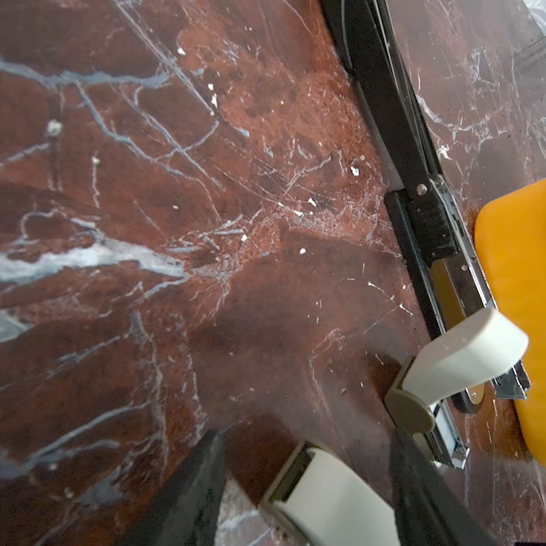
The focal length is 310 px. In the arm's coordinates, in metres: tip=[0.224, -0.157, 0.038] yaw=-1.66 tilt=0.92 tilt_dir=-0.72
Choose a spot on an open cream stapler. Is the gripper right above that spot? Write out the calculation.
Open cream stapler: at (466, 354)
Where the gripper would land: (252, 428)
Error right in the image ≈ 0.059 m
Error up in the image ≈ 0.025 m
Image right, in the arm's axes = (cos(yaw), sin(yaw)) = (cos(-1.66), sin(-1.66)) = (-0.089, -0.996)
Image up, in the arm's axes = (-sin(yaw), cos(yaw)) = (0.996, -0.089)
Move = error right × image right + error up × image up = 0.059 × (-0.089, -0.996) + 0.025 × (0.996, -0.089) = (0.020, -0.061) m
Target = tip + move = (0.224, -0.157) + (0.020, -0.061) = (0.244, -0.218) m
Length of the move = √(0.020² + (-0.061)²) = 0.064 m
Lined up (within 0.02 m)? 0.064 ≥ 0.02, so no
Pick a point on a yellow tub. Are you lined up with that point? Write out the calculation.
Yellow tub: at (542, 292)
Where the gripper would land: (252, 428)
Error right in the image ≈ 0.206 m
Error up in the image ≈ 0.064 m
Image right, in the arm's axes = (cos(yaw), sin(yaw)) = (cos(-1.66), sin(-1.66)) = (-0.089, -0.996)
Image up, in the arm's axes = (-sin(yaw), cos(yaw)) = (0.996, -0.089)
Move = error right × image right + error up × image up = 0.206 × (-0.089, -0.996) + 0.064 × (0.996, -0.089) = (0.045, -0.211) m
Target = tip + move = (0.224, -0.157) + (0.045, -0.211) = (0.269, -0.368) m
Length of the move = √(0.045² + (-0.211)²) = 0.216 m
Lined up (within 0.02 m)? 0.216 ≥ 0.02, so no
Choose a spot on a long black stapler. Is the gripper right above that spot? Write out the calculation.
Long black stapler: at (404, 141)
Where the gripper would land: (252, 428)
Error right in the image ≈ 0.080 m
Error up in the image ≈ 0.138 m
Image right, in the arm's axes = (cos(yaw), sin(yaw)) = (cos(-1.66), sin(-1.66)) = (-0.089, -0.996)
Image up, in the arm's axes = (-sin(yaw), cos(yaw)) = (0.996, -0.089)
Move = error right × image right + error up × image up = 0.080 × (-0.089, -0.996) + 0.138 × (0.996, -0.089) = (0.130, -0.092) m
Target = tip + move = (0.224, -0.157) + (0.130, -0.092) = (0.354, -0.249) m
Length of the move = √(0.130² + (-0.092)²) = 0.159 m
Lined up (within 0.02 m)? 0.159 ≥ 0.02, so no
